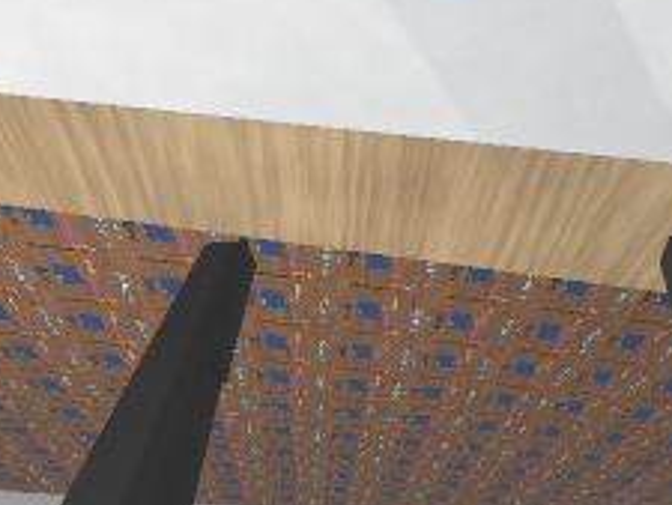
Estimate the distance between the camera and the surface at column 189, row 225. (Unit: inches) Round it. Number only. 15
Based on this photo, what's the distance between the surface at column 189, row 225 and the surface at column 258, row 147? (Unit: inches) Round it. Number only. 3
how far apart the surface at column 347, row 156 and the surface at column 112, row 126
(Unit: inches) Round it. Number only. 4
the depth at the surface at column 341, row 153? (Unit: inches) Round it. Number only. 12
